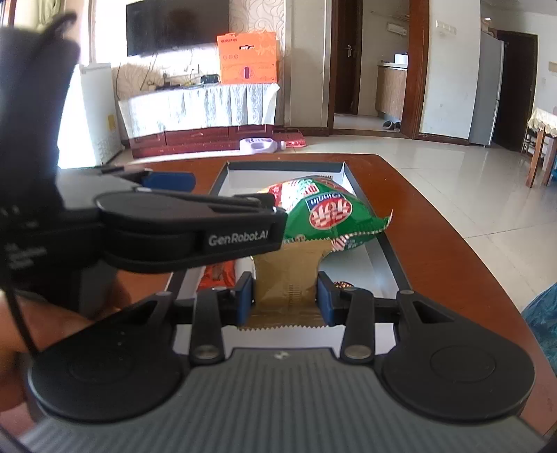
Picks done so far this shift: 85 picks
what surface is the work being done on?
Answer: It's on a brown tabletop inside a room with a pale floor.
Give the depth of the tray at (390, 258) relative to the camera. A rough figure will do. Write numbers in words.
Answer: Twenty-one centimetres.
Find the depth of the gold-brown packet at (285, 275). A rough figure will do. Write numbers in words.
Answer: Twelve centimetres.
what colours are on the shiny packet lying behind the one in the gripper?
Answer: It's mostly green, with red and white areas.
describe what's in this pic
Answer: A black gripper holds a gold-brown item over a white, dark-edged container with colourful packets in it, in an indoor room.
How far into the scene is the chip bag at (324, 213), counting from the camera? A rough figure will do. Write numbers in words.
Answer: Twenty-one centimetres.
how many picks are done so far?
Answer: 85 picks are done so far.
